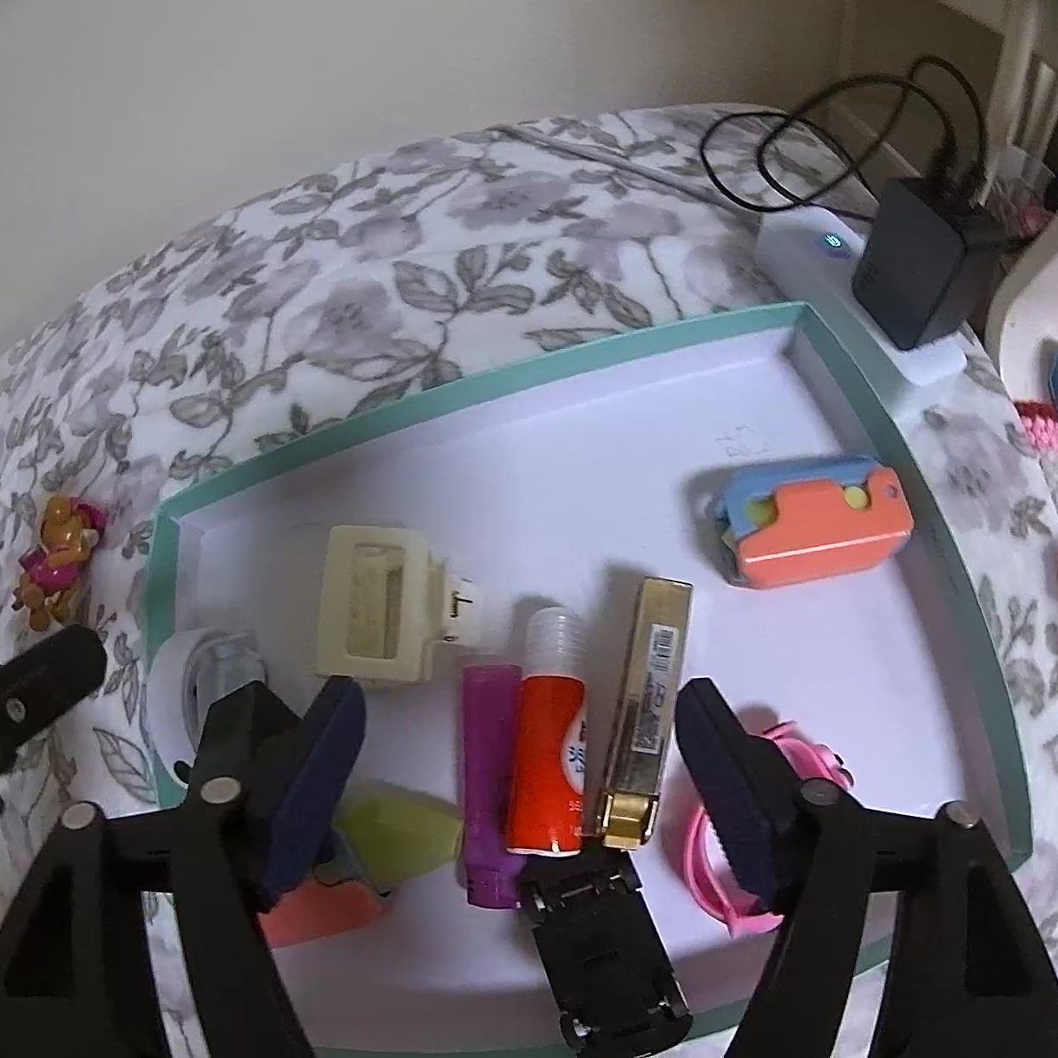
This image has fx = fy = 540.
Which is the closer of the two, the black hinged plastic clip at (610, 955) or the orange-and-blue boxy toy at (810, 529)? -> The black hinged plastic clip
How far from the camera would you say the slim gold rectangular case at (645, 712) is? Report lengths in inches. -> Approx. 5.7 in
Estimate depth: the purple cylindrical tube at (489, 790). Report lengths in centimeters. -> Approx. 15.3 cm
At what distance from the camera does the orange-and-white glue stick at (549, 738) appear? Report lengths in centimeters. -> Approx. 14.3 cm
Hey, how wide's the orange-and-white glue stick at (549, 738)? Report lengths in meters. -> Approx. 0.018 m
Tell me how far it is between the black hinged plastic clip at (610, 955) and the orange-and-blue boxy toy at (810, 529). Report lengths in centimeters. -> Approx. 14.3 cm
